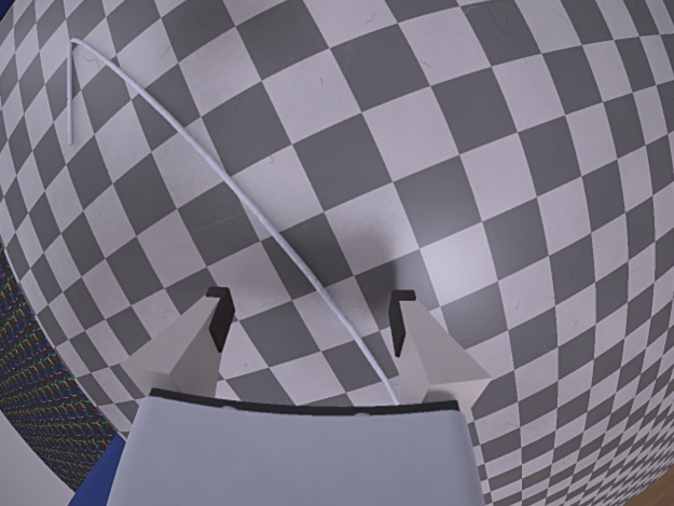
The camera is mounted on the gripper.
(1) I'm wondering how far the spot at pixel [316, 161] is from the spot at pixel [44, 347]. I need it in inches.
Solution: ~79.4 in.
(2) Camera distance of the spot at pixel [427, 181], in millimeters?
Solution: ~120 mm.
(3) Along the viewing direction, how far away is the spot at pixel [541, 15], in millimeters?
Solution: ~91 mm.
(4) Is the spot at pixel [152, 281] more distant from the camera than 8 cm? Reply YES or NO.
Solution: YES.
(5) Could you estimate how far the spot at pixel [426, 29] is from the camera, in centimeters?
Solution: ~10.0 cm.
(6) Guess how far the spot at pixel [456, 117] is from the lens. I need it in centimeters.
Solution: ~11.1 cm.
